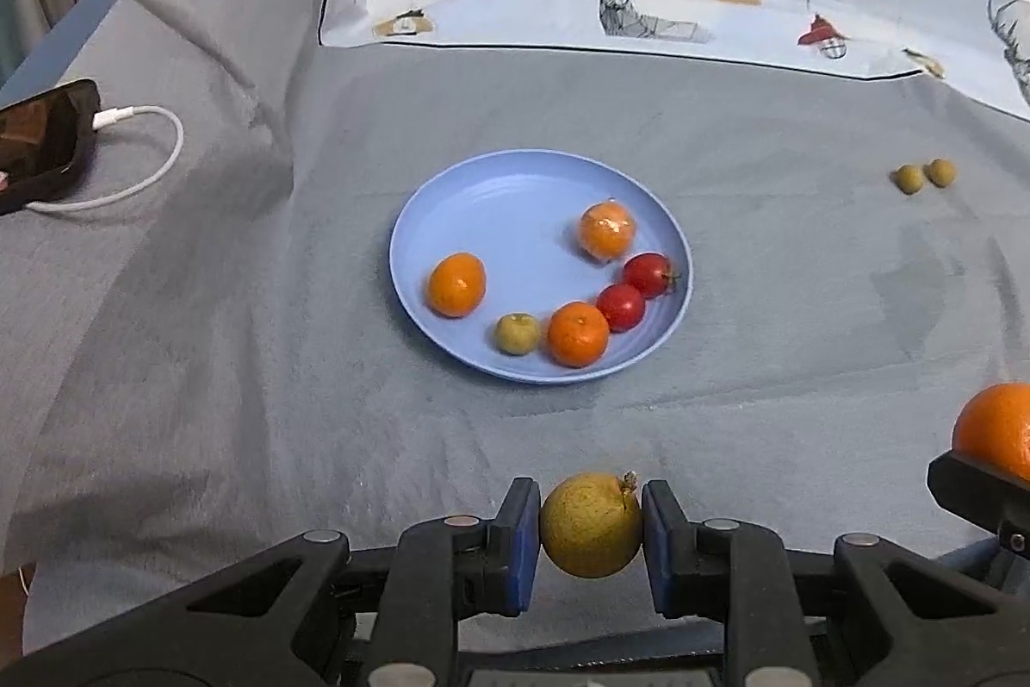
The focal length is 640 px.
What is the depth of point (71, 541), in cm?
18.6
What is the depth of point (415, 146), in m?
0.463
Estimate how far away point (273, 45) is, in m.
0.364
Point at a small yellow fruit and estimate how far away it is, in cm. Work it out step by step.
Position in the image: (591, 515)
Endpoints: (590, 473), (590, 577)
Size in the image = 577 - 473 = 104 px
Actual size: about 2.3 cm
Distance from the camera = focal length * actual size / size in the image = 640 * 2.3 / 104 = 14.2 cm
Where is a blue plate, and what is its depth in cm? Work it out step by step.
Position in the image: (505, 208)
Endpoints: (389, 267), (691, 267)
Size in the image = 691 - 389 = 302 px
Actual size: about 18.8 cm
Distance from the camera = focal length * actual size / size in the image = 640 * 18.8 / 302 = 39.8 cm
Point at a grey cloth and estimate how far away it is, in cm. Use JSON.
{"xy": [189, 375], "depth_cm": 26.1}
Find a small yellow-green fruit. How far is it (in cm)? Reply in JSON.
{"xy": [906, 177], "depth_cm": 51.5}
